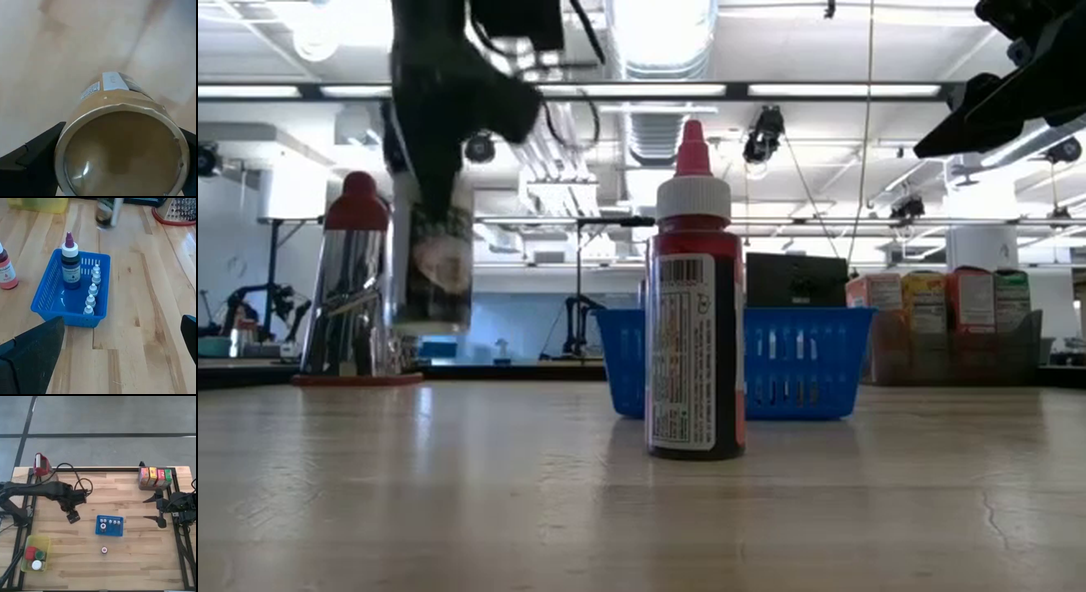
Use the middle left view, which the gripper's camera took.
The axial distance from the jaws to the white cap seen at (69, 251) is 0.21 m.
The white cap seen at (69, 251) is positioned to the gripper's left.
